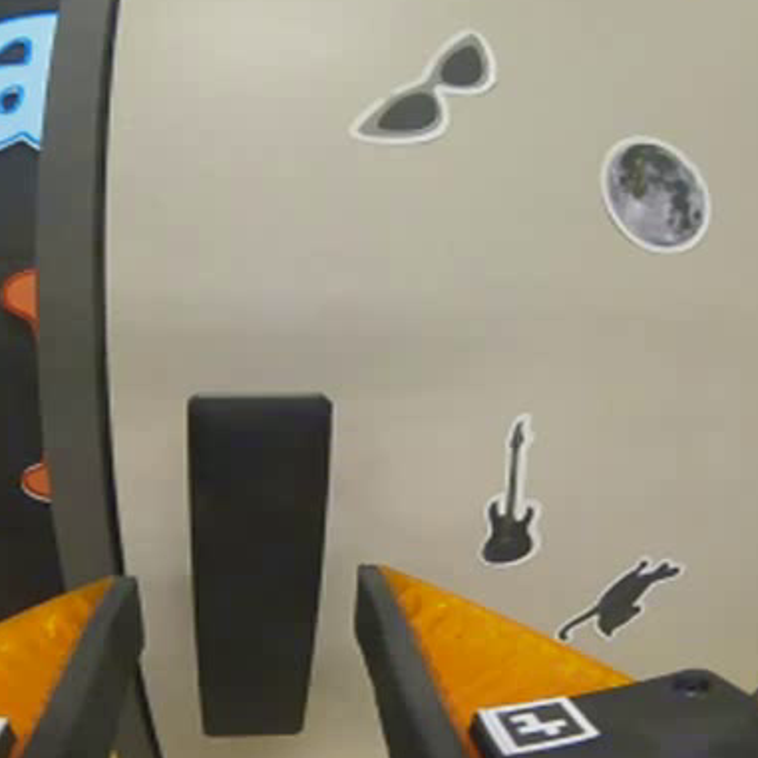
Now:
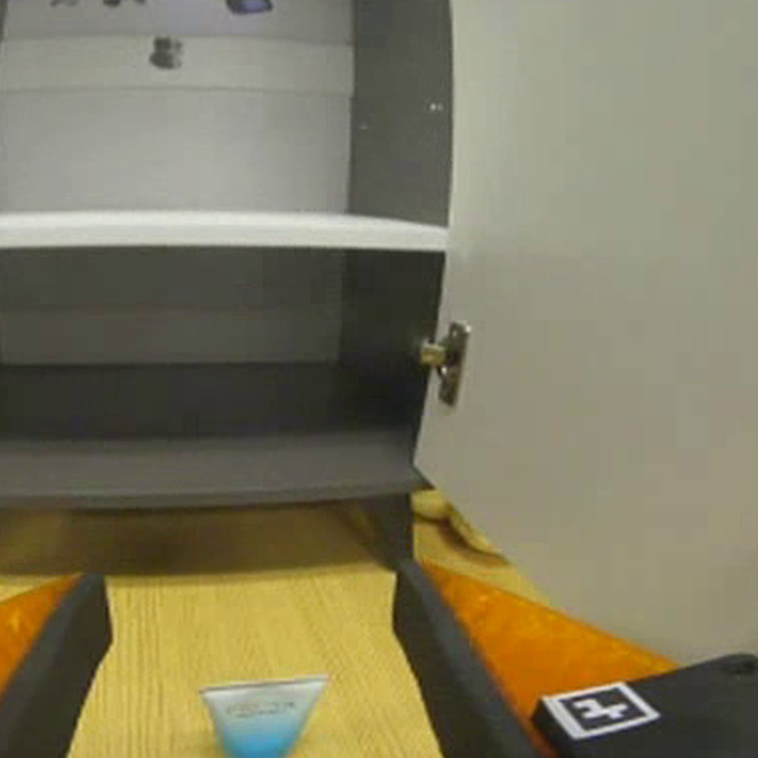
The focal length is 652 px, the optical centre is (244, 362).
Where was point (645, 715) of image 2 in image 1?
on the gripper
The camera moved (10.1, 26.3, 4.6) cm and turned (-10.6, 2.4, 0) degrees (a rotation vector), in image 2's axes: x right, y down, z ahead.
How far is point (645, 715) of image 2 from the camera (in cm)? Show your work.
Same point in image 1: it moves with the camera, so can't triangulate
Estimated depth ≈ 6.3 cm
